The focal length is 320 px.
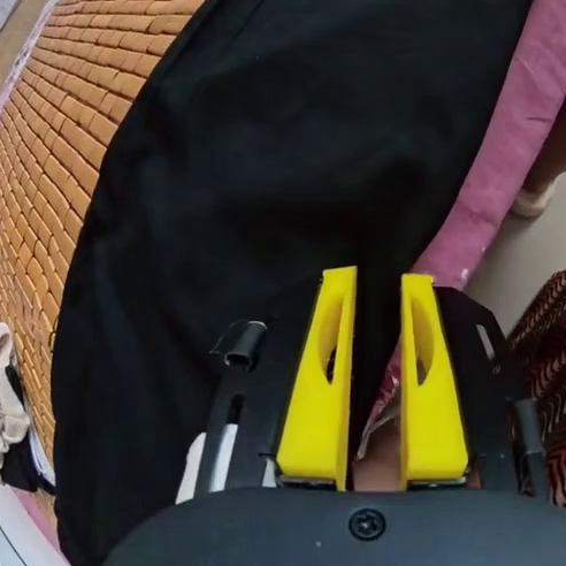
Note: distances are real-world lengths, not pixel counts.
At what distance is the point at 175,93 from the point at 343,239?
0.18m

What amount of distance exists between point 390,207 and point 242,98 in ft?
0.42

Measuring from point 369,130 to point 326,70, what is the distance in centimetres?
5.3

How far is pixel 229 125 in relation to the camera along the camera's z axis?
20.7 cm

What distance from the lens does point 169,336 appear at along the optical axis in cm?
23.0

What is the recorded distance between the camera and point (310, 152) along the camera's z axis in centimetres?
18.2

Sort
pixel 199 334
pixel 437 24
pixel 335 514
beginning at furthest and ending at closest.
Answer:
pixel 199 334 > pixel 437 24 > pixel 335 514

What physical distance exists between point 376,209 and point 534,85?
5.70 inches

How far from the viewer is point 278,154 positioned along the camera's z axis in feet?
0.63

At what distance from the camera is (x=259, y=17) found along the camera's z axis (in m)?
0.20

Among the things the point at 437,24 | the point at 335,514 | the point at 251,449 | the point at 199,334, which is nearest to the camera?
the point at 335,514

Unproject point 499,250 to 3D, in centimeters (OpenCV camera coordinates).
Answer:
(45.5, -6.9, 57.9)

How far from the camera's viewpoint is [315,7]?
0.584ft

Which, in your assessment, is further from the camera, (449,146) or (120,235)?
(120,235)

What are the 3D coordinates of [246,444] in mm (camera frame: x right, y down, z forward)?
(-10, 36, 70)

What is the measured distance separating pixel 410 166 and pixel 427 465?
14.9 cm

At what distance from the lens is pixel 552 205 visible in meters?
0.52

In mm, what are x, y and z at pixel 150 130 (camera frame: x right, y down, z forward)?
(-111, -115, 235)

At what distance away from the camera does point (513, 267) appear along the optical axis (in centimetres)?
56.4

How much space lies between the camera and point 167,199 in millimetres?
228

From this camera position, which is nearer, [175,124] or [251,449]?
[251,449]

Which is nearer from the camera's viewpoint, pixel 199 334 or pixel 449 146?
pixel 449 146

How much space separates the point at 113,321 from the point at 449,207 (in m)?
0.26
